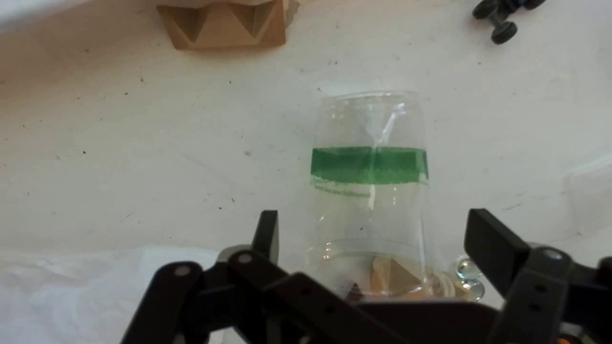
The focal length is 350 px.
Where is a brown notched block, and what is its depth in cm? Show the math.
Pixel: (220, 25)
Endpoints: (166, 28), (284, 22)
Apparent size = √((284 - 166)² + (28 - 22)²) = 118 px
True size ≈ 6.4 cm
Distance from the camera = focal length · true size / apparent size = 350 · 6.4 / 118 = 19.0 cm
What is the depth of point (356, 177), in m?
0.226
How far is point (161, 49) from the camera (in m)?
0.207
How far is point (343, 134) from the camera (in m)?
0.227
